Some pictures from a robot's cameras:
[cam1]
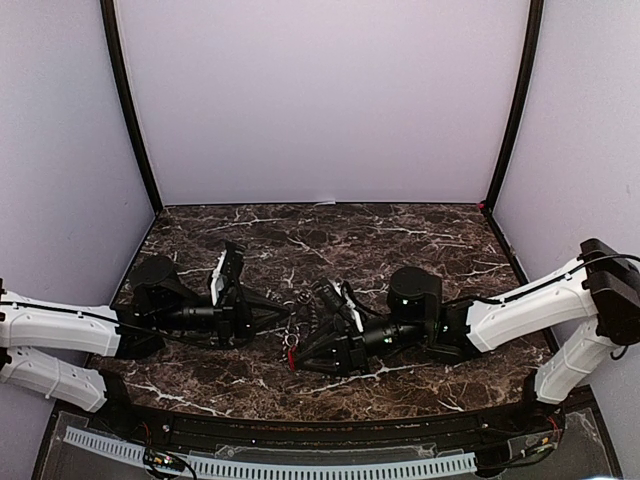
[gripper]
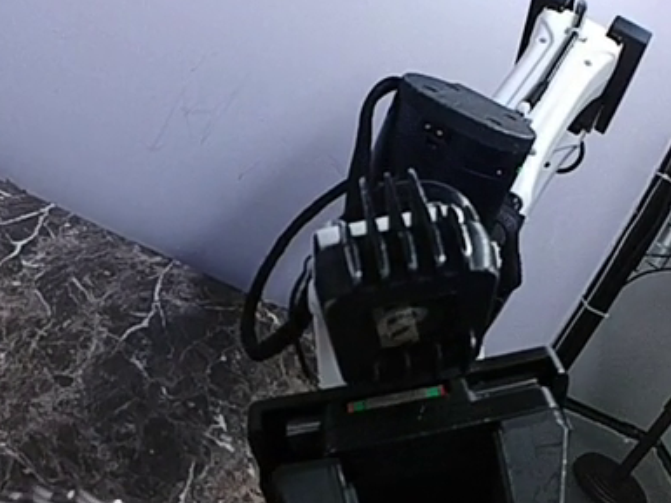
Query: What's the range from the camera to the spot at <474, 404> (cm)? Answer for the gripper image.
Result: 16.9 centimeters
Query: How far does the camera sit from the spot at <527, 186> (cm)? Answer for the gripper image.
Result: 32.6 centimeters
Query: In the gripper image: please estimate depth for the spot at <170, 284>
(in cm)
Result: 64.9 centimeters
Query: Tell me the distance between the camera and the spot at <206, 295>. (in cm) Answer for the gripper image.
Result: 66.6 centimeters
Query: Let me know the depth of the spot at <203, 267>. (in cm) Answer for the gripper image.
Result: 79.8 centimeters
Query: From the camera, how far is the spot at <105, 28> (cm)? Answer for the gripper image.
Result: 70.1 centimeters
